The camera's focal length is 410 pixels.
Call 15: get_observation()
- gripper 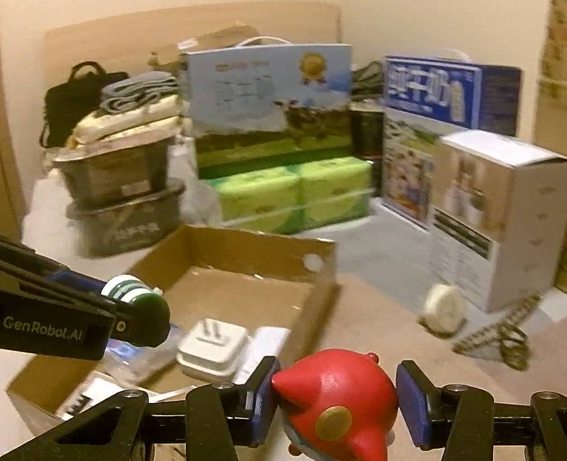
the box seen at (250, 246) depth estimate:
0.53 m
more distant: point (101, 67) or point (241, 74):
point (101, 67)
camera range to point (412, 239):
0.62 m
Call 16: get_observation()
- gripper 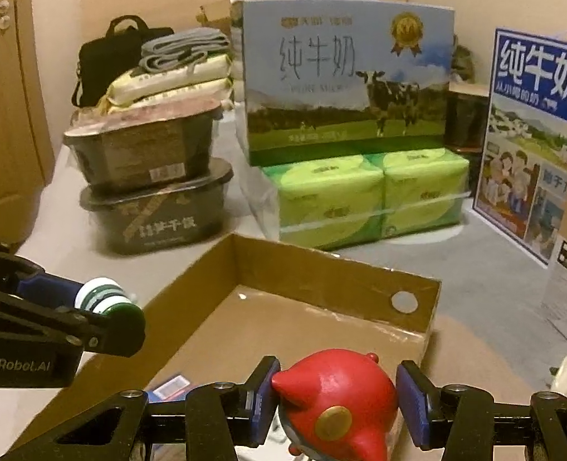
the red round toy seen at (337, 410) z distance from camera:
0.11 m
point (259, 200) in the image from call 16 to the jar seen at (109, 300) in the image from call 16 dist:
0.36 m
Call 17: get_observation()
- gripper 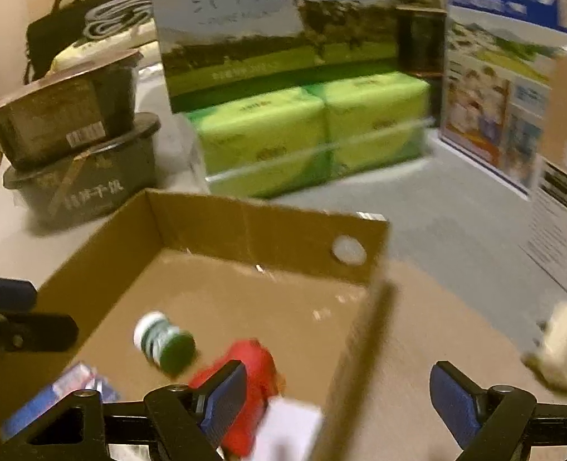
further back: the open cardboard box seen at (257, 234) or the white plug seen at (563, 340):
the open cardboard box
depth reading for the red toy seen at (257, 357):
0.23 m
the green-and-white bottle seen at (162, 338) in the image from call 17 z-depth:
0.25 m
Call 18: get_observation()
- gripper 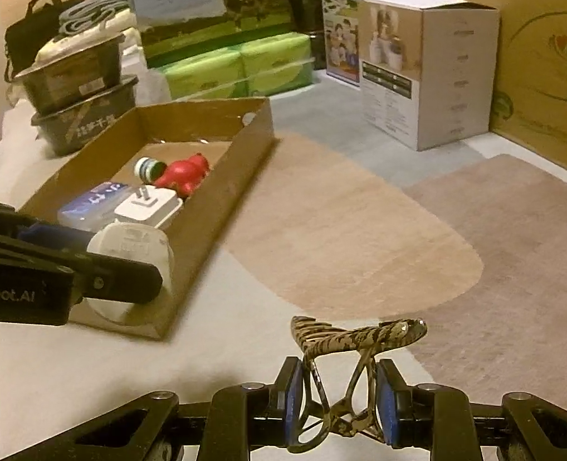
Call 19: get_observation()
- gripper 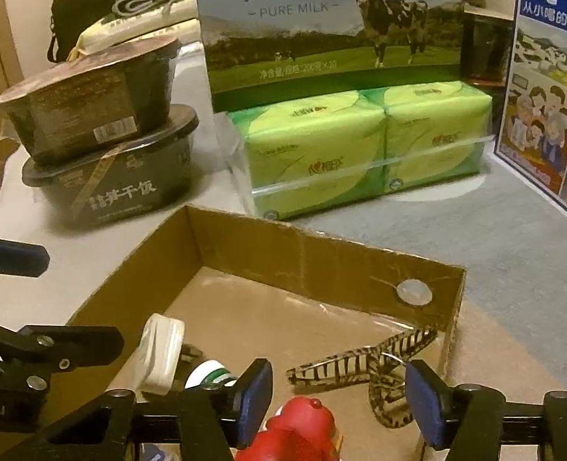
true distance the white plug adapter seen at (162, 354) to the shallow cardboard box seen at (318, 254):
0.12 m
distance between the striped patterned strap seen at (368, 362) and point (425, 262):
0.08 m
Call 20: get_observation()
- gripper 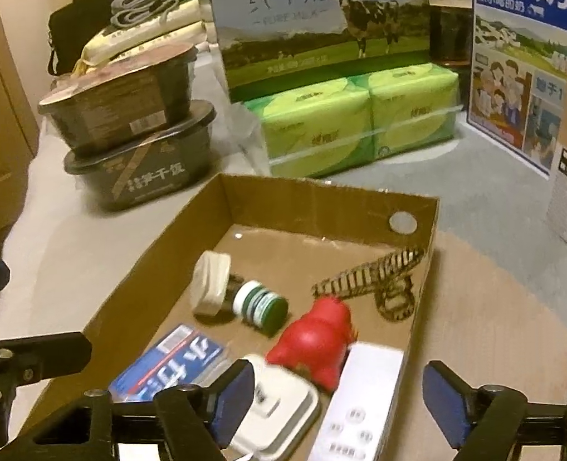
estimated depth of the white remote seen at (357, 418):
0.23 m
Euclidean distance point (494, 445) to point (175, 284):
0.33 m
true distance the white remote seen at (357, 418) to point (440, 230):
0.22 m
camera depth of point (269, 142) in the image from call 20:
0.44 m
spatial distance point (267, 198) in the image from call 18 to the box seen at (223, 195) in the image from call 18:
0.06 m
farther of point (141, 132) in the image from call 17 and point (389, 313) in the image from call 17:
point (141, 132) in the image from call 17
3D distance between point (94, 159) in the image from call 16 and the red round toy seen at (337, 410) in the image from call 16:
0.45 m
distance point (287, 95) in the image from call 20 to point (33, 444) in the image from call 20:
0.45 m
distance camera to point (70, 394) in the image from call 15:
0.36 m
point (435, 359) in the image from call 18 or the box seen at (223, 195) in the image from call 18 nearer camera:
point (435, 359) in the image from call 18
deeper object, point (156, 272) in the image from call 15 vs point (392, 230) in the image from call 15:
point (392, 230) in the image from call 15
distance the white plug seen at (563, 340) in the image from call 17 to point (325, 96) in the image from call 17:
0.32 m
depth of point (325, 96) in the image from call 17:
0.41 m
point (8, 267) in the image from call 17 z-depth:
0.41 m
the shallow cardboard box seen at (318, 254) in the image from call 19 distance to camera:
0.28 m
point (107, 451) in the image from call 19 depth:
0.06 m
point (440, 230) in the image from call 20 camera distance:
0.39 m
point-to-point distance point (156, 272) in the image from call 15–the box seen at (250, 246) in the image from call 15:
0.13 m
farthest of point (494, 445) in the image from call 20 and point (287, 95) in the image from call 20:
point (287, 95) in the image from call 20
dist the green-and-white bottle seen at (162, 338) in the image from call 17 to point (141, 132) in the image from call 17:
0.27 m
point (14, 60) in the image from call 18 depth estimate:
1.28 m
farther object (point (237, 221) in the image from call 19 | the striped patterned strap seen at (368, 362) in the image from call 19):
point (237, 221) in the image from call 19
